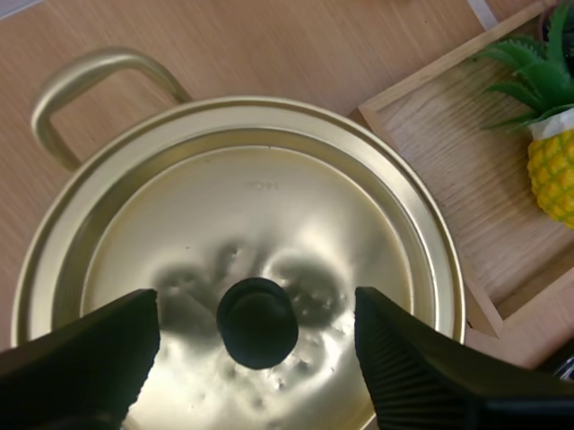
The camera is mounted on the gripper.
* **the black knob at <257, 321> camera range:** 109 millimetres
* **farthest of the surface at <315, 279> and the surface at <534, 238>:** the surface at <534, 238>
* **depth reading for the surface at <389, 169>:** 146 millimetres
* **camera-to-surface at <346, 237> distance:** 144 millimetres
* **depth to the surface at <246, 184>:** 141 millimetres
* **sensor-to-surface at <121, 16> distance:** 206 millimetres
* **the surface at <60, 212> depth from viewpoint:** 126 millimetres
